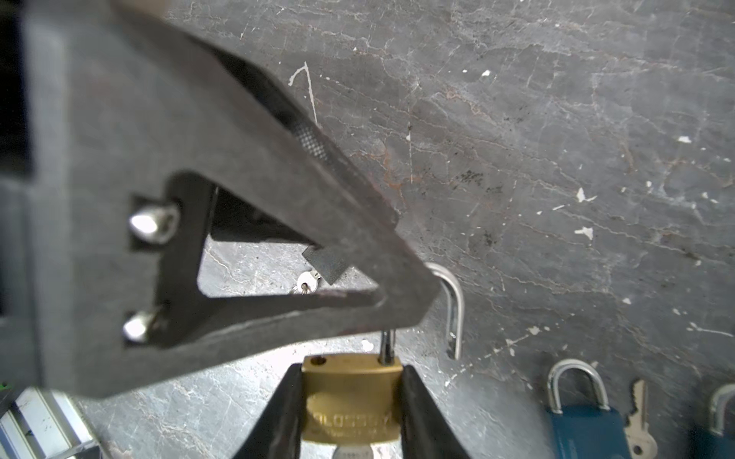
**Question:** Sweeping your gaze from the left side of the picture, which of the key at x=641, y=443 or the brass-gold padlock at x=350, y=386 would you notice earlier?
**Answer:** the brass-gold padlock

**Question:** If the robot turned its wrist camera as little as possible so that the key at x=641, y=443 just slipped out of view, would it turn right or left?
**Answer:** left

